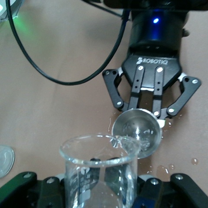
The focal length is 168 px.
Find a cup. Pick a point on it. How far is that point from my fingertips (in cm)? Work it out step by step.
Where the fingertips would meet: at (107, 165), depth: about 16.4 cm
Cup: at (97, 170), depth: about 9.9 cm
Ahead = object depth - fingertip depth = 9.9 - 16.4 = -6.5 cm
Right of the fingertips: about -0.2 cm
Down from the fingertips: about -2.1 cm
Distance = sqrt(ahead^2 + right^2 + down^2) = sqrt((-6.5)^2 + (-0.2)^2 + (-2.1)^2) = 6.8 cm
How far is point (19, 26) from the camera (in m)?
0.564
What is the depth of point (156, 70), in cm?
21.0
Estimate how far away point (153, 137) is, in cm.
16.2
